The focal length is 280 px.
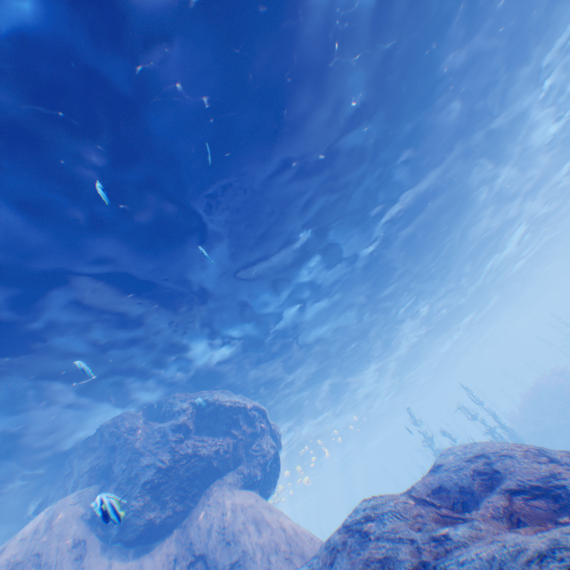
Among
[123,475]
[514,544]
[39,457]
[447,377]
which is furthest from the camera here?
[447,377]

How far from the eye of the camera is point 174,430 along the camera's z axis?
1046 centimetres

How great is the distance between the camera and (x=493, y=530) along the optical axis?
405 centimetres

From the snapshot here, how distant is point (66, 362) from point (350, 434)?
40.1m

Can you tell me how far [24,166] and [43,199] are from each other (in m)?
0.67

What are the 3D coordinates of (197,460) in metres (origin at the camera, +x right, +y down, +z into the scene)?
(-3.08, 6.17, 10.00)

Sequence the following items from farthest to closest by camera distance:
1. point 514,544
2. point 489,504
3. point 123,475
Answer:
point 123,475
point 489,504
point 514,544

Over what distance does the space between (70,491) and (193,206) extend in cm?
1145

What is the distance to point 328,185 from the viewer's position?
962 centimetres

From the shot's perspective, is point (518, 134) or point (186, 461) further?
point (518, 134)

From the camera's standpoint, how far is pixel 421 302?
21.6 meters

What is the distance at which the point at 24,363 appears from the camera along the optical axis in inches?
313

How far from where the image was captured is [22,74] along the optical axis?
4715mm

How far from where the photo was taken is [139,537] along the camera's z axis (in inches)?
331

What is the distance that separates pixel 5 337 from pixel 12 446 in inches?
205

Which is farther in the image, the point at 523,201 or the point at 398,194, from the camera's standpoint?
the point at 523,201

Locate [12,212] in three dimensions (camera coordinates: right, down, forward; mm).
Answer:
(-5504, -1468, 5766)

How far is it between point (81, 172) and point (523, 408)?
3836 centimetres

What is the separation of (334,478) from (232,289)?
232 feet

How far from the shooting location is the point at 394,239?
1396 cm

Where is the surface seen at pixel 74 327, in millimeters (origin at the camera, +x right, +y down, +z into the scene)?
(-5941, 1193, 8039)

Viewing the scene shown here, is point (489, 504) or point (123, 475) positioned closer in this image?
point (489, 504)

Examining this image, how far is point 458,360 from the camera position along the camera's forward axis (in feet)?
163
